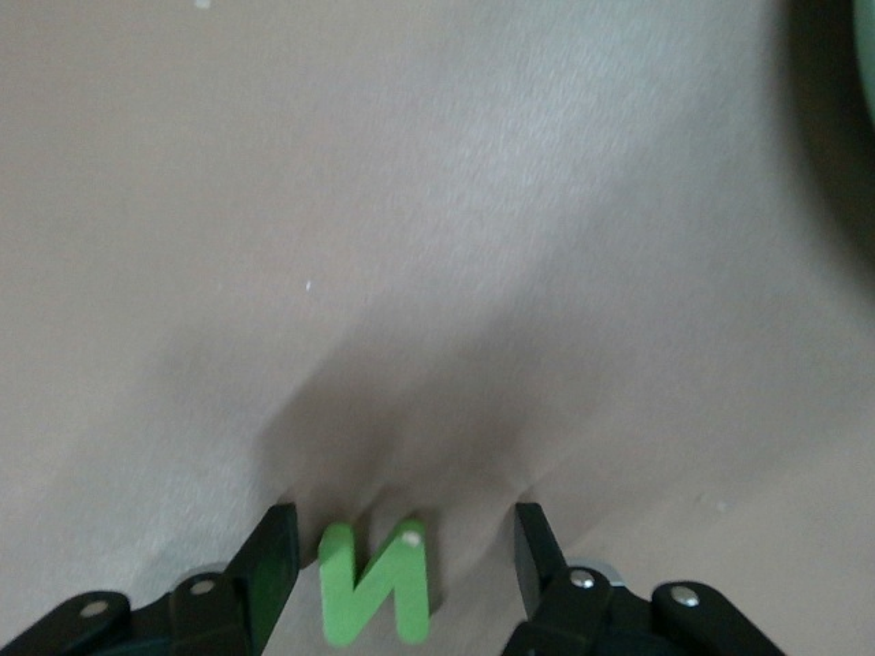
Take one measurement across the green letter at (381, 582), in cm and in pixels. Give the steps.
Actual size ≈ 2.9 cm
Opposite edges: (321, 585), (425, 581)
Size in pixels = sqrt((425 - 321)^2 + (585 - 581)^2) = 104 px
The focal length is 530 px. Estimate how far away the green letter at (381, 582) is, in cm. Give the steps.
Distance = focal length * actual size / size in pixels = 530 * 2.9 / 104 = 14.8 cm
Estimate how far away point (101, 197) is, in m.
0.147
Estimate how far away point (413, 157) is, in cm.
14.6
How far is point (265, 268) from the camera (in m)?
0.148
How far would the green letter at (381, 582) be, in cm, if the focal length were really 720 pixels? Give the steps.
Distance = focal length * actual size / size in pixels = 720 * 2.9 / 104 = 20.1 cm
